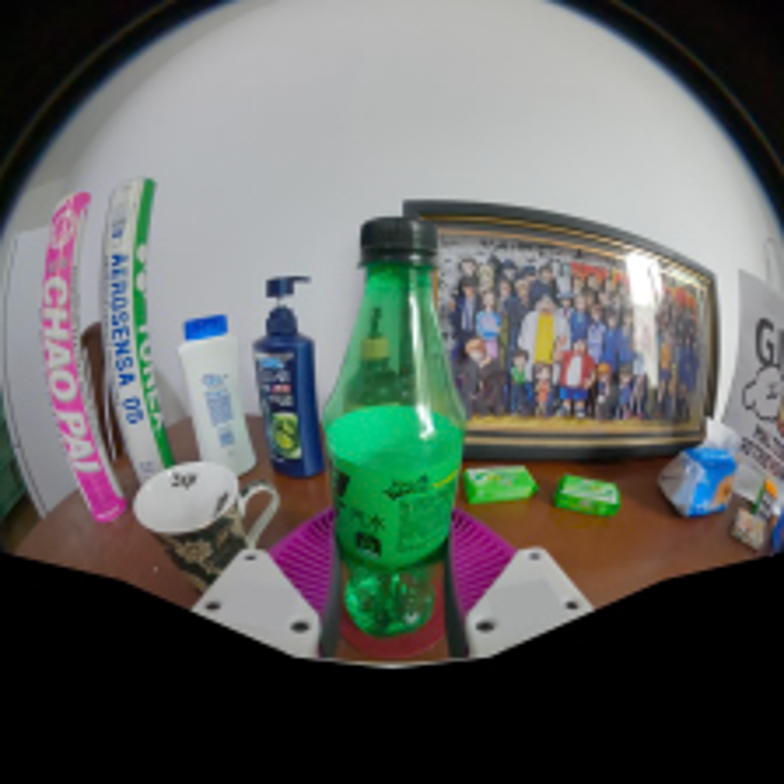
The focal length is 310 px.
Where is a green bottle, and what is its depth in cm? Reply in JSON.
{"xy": [393, 421], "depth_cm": 9.8}
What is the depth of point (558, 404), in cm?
38.7
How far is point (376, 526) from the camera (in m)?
0.104
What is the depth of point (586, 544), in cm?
23.7
